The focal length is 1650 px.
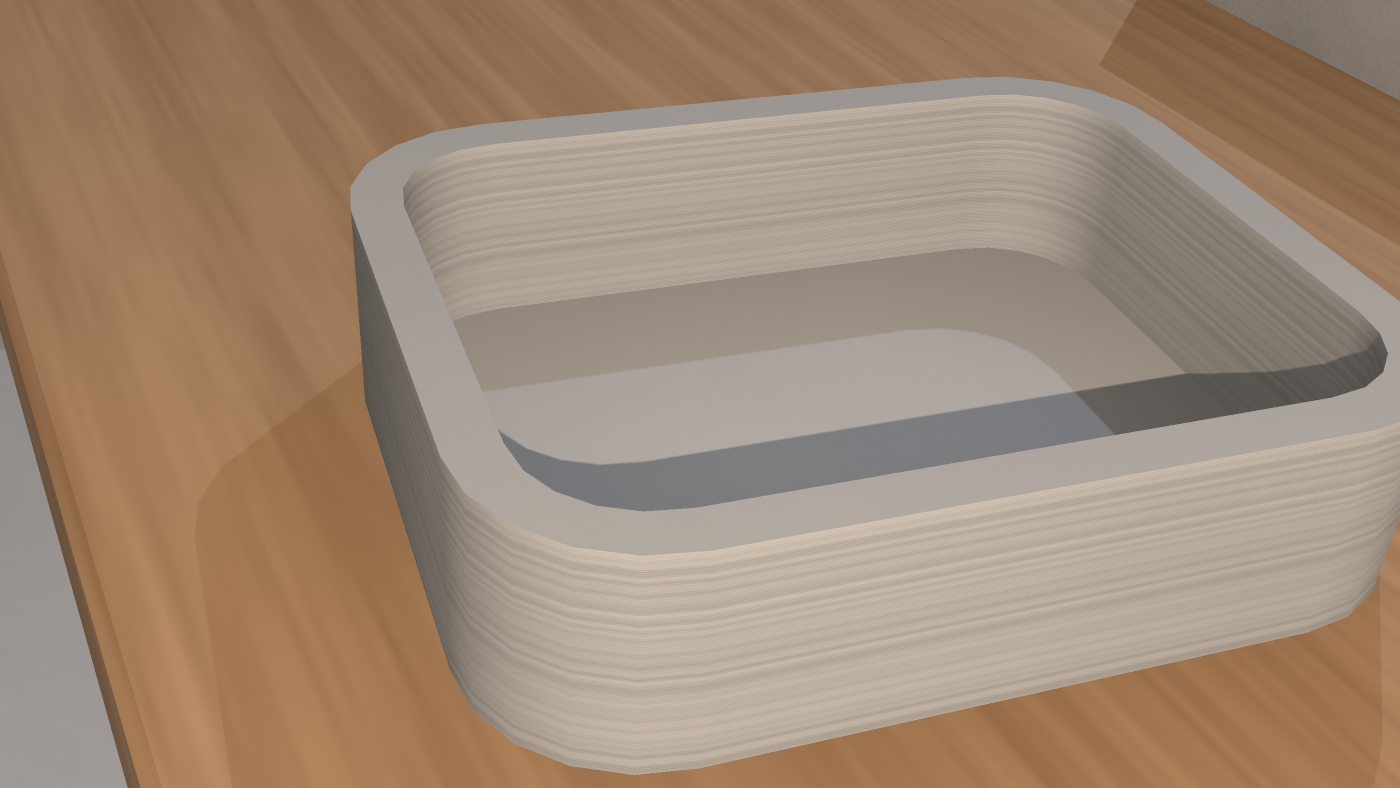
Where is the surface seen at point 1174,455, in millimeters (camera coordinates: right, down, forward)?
(53, 7, 184)

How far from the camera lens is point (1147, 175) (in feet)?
0.831

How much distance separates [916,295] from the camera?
267 mm

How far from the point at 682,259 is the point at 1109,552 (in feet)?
0.326

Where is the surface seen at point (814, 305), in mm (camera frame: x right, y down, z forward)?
(18, -14, 262)

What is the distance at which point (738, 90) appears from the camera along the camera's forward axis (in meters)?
0.340

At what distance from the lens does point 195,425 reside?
232mm

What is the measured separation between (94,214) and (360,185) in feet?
0.256

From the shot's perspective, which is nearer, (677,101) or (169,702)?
(169,702)

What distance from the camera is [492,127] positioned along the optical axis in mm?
246

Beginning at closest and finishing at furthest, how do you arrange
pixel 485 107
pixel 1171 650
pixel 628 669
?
pixel 628 669, pixel 1171 650, pixel 485 107

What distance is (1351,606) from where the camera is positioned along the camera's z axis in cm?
20.9

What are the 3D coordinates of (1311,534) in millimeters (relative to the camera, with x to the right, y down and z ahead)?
(73, 17, 197)

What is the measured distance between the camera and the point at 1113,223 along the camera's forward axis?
0.866 ft

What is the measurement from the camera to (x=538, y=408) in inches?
9.24

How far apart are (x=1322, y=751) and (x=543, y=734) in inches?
3.51

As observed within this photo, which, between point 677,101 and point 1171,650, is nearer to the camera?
point 1171,650

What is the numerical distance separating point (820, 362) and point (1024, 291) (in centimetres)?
4.2

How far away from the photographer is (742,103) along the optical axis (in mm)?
258

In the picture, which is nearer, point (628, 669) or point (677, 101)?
point (628, 669)

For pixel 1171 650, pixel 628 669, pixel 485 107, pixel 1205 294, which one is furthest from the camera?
pixel 485 107

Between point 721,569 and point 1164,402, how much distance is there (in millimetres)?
103

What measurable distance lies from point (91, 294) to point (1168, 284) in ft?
0.549
